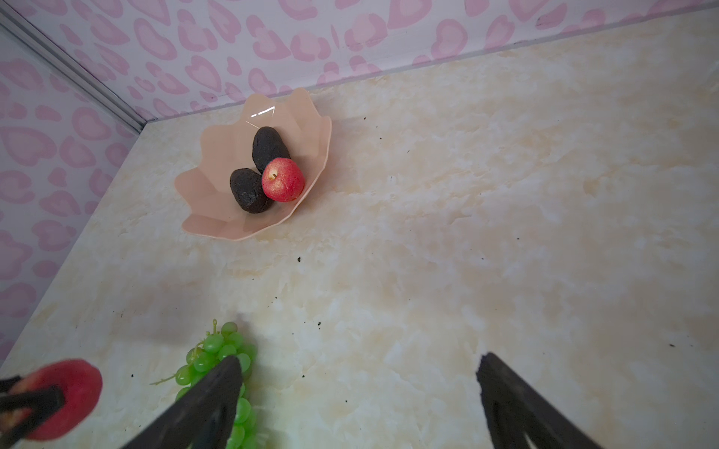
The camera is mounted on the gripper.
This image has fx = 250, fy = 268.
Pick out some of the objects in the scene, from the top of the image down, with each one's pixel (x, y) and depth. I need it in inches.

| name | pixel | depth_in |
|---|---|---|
| dark avocado | [268, 145] | 14.7 |
| dark avocado | [245, 184] | 13.9 |
| pink scalloped bowl | [215, 213] | 14.8 |
| green grape bunch | [217, 345] | 10.8 |

